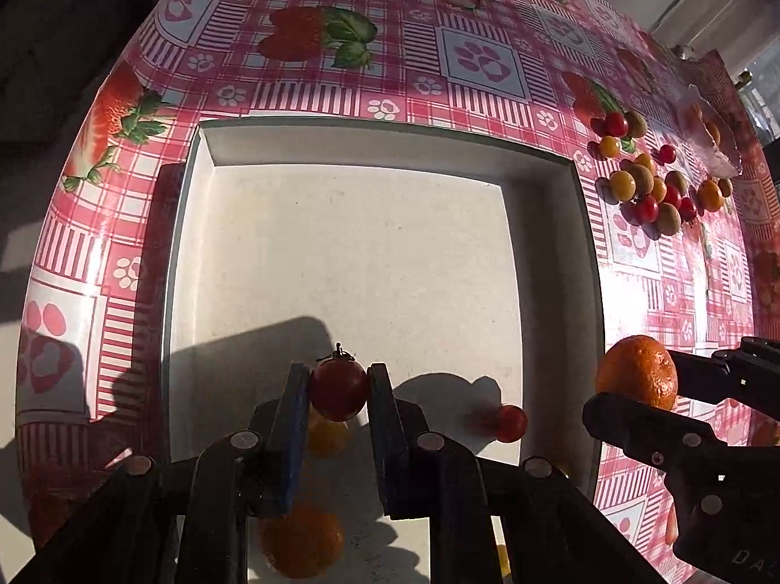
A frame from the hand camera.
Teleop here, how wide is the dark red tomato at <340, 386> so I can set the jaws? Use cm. 2.1
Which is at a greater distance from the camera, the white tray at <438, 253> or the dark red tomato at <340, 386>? white tray
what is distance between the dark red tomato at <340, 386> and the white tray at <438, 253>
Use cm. 10.1
